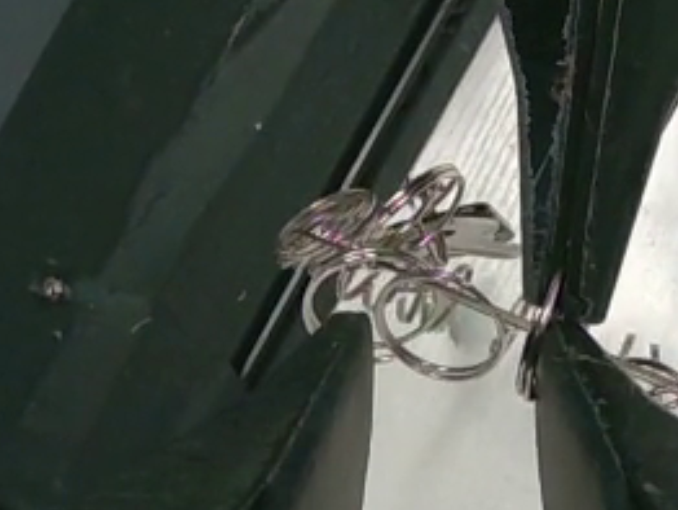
Depth to point x=115, y=482, please. Measure in cm.
39.3
is point x=609, y=198 nearer to camera compared to point x=231, y=363
(Y/N)
Y
how far away is point x=115, y=482 from point x=609, y=198
Measure in cm.
30.1
Find the depth of point x=19, y=40. Measure in cm.
42.5
Camera distance of point x=363, y=130 (cm)?
37.7
Find the distance between point x=161, y=433 and the camera. Measure in cm.
38.8
